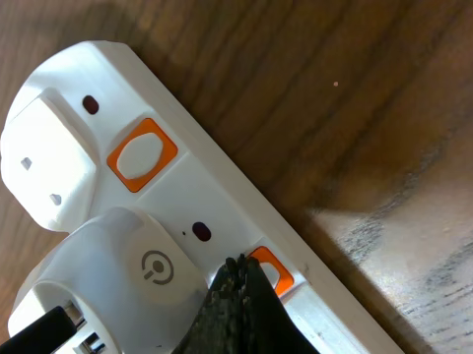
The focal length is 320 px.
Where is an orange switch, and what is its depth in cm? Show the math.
Pixel: (145, 151)
Opposite edges: (118, 176), (165, 133)
Apparent size = sqrt((165 - 118)^2 + (176 - 133)^2) = 64 px
Real size ≈ 2.2 cm
Depth = focal length * real size / apparent size = 320 * 2.2 / 64 = 11.0 cm
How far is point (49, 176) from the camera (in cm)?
11.5
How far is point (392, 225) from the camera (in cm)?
9.8
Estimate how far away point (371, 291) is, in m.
0.108
